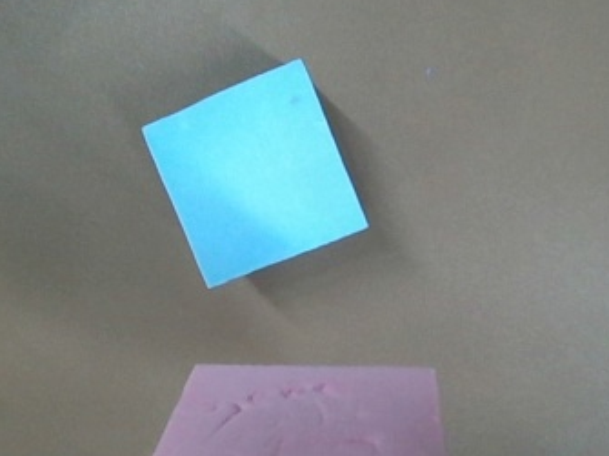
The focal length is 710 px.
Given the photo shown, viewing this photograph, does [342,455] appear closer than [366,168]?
Yes

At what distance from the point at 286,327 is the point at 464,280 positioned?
0.080 meters

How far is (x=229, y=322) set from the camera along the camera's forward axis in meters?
0.307

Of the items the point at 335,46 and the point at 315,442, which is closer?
the point at 315,442

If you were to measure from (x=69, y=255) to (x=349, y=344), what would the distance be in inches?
4.97

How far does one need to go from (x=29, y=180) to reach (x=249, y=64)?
10.5cm

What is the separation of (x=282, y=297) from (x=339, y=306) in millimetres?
25

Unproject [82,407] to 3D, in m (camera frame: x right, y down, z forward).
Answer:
(-0.098, 0.080, 0.314)

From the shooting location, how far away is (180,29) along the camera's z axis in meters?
0.297

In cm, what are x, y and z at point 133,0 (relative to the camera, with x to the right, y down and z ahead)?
(-6.9, -9.2, 29.7)

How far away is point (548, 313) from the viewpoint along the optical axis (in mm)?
299

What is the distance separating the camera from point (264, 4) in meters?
0.294

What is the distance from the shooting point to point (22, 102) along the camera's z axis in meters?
0.303

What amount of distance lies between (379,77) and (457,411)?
148 mm

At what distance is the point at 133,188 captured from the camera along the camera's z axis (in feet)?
0.998

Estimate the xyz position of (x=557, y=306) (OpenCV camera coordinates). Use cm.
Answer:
(11.0, 3.4, 29.8)

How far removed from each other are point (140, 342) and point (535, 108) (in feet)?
0.643

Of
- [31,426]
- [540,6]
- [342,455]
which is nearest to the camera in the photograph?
[342,455]

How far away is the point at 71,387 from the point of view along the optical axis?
31.3 cm

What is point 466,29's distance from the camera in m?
0.290

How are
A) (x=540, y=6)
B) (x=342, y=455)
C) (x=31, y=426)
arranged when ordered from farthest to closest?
(x=31, y=426) → (x=540, y=6) → (x=342, y=455)

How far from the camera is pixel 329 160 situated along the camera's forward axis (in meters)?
0.241

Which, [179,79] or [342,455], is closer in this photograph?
[342,455]
